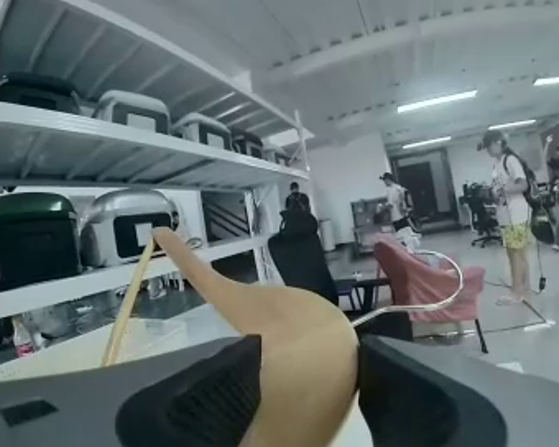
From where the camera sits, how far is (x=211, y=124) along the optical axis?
3.862 feet

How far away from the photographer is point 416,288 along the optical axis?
1371 millimetres

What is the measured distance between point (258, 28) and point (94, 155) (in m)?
1.957

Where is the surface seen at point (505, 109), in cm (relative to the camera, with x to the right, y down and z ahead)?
(459.1, -237.3, 358.8)

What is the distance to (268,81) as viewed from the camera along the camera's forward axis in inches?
104.69

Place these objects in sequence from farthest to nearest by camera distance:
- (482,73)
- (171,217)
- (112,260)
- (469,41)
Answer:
(482,73) > (469,41) > (171,217) > (112,260)

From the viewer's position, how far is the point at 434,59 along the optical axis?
8.008 ft

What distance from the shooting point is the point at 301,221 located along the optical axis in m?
1.367

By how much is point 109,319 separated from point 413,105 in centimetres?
502.6

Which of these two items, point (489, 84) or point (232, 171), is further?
point (489, 84)

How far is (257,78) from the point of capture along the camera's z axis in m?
2.681

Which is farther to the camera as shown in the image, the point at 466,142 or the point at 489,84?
the point at 466,142

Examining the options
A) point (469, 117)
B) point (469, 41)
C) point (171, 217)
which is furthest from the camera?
point (469, 117)

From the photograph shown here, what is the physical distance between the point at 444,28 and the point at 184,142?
2.655 meters

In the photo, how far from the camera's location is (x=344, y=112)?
3980 millimetres

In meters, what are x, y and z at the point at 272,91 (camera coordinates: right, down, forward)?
(-0.123, -1.680, 2.939)

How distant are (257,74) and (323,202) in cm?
327.0

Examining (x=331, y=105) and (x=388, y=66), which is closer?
(x=388, y=66)

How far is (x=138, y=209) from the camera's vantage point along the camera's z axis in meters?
0.853

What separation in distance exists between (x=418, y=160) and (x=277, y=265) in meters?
4.750

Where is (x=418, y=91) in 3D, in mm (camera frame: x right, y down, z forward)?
(2189, -2145, 3305)

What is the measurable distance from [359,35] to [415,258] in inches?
90.14

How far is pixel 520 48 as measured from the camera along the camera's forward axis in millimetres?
1897
